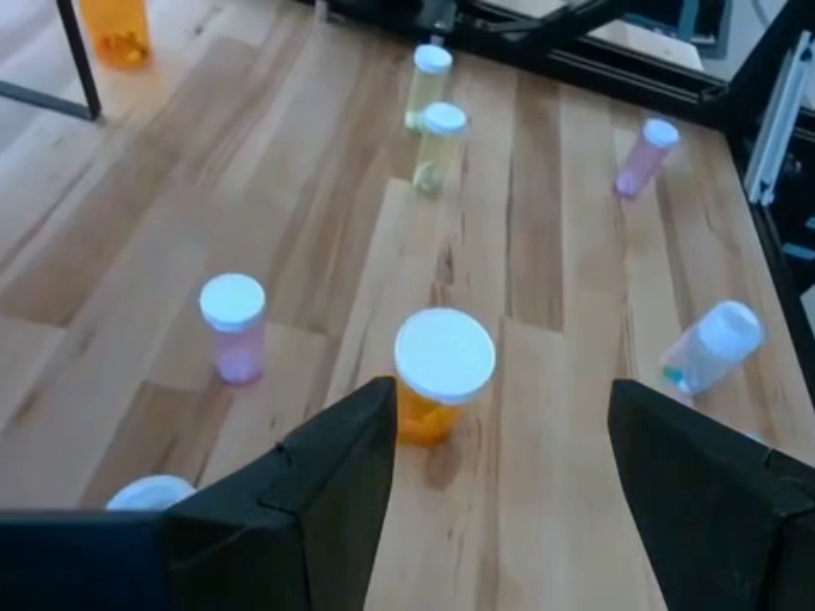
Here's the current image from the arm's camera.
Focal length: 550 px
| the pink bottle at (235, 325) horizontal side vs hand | left |
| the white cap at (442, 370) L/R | left |
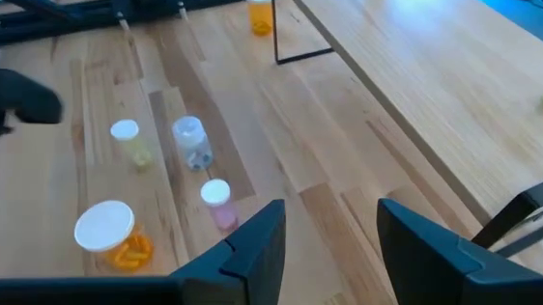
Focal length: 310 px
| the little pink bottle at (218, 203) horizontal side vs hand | left |
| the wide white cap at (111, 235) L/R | left |
